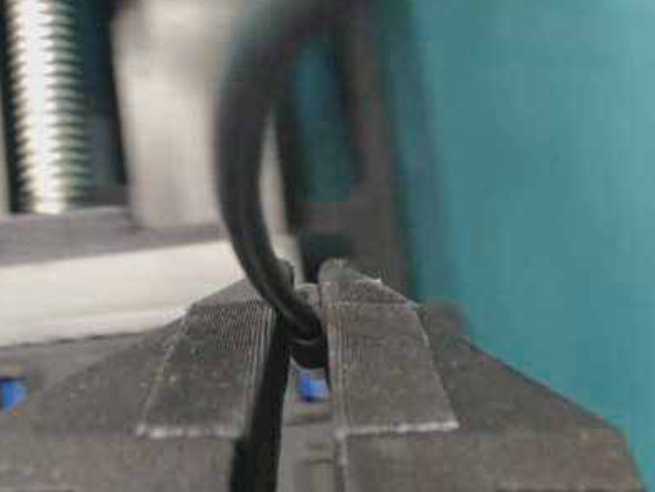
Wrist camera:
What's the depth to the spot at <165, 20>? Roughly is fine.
267 mm
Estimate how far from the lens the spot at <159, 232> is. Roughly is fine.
241 mm
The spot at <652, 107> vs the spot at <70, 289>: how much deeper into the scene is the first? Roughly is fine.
71 mm
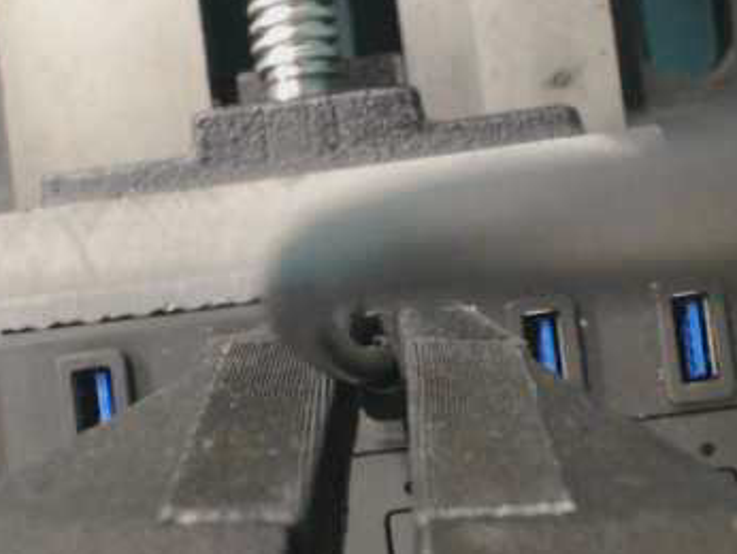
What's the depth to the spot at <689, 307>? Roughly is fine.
186 mm
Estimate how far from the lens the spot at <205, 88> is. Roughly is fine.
193 mm
